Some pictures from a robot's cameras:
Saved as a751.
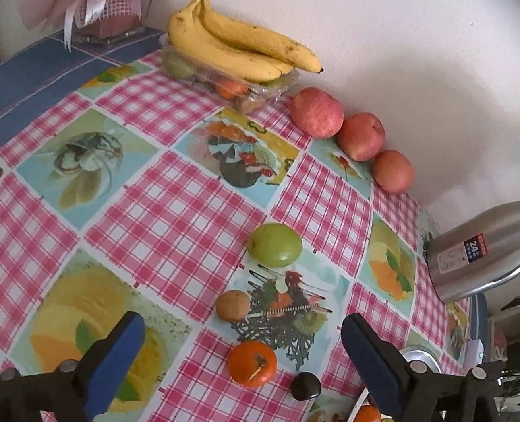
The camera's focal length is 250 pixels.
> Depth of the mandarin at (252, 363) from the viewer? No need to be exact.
About 149 mm from the camera.
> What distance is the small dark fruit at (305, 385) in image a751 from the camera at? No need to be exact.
165 mm.
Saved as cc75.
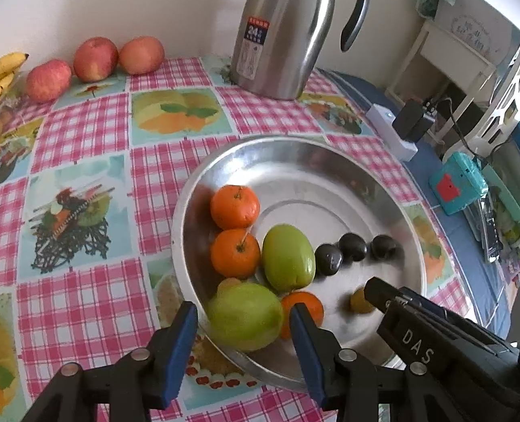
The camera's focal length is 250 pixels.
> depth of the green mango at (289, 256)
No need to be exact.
I'd say 170 mm.
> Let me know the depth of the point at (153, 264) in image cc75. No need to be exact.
About 175 mm from the camera.
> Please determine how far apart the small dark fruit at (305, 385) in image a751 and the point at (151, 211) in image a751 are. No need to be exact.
Somewhere around 202 mm.
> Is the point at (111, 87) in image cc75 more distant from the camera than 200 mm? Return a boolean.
true
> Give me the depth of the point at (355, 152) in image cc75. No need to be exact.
332 mm from the camera.
